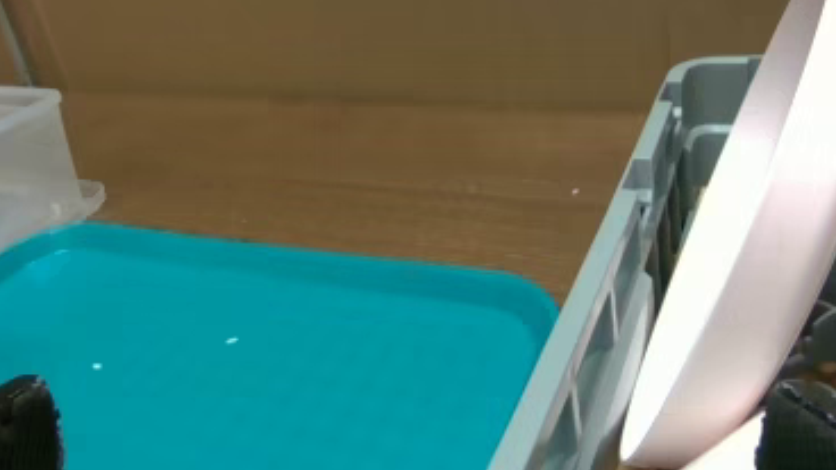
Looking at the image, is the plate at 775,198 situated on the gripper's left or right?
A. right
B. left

A

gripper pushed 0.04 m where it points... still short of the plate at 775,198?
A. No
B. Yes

B

